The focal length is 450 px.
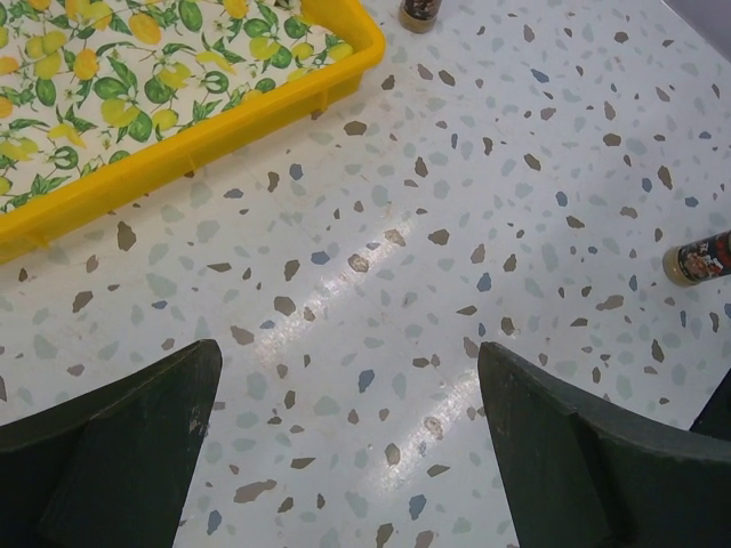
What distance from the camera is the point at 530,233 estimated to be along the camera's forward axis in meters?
0.413

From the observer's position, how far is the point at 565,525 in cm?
8.3

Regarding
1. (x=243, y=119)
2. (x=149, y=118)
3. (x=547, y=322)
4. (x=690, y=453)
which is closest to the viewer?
(x=690, y=453)

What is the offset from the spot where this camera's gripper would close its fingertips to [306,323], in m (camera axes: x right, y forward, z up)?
(-0.045, 0.212, -0.013)

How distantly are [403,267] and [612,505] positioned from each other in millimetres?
321

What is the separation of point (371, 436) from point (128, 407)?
0.912 ft

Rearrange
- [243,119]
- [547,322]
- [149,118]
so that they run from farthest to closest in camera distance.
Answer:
[547,322]
[149,118]
[243,119]

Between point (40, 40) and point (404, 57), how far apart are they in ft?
1.012

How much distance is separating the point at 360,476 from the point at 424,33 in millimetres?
421

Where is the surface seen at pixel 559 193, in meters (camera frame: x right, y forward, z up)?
(0.180, 0.429, 0.081)

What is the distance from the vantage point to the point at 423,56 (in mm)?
444

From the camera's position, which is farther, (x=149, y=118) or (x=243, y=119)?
(x=149, y=118)

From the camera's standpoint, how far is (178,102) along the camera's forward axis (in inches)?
14.16

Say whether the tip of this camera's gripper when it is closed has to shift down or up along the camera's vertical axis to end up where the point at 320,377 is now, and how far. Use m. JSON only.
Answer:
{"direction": "down", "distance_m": 0.054}

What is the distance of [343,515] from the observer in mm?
330

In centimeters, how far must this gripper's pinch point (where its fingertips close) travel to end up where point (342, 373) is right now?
21.4

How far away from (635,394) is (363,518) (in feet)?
0.849

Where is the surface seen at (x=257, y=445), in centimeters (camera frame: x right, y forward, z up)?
(-8.6, 33.2, -12.6)

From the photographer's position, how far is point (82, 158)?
0.343m

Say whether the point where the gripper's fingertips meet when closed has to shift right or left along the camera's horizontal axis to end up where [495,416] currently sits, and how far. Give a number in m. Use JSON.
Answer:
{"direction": "right", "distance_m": 0.043}

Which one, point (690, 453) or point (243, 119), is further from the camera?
point (243, 119)

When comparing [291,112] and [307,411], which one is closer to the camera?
[307,411]

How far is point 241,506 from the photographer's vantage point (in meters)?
0.320

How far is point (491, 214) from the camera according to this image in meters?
0.412

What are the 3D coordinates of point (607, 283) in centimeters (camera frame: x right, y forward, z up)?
(21.9, 41.4, -0.6)

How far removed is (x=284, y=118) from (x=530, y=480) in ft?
1.178

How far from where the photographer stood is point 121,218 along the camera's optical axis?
35.7 centimetres
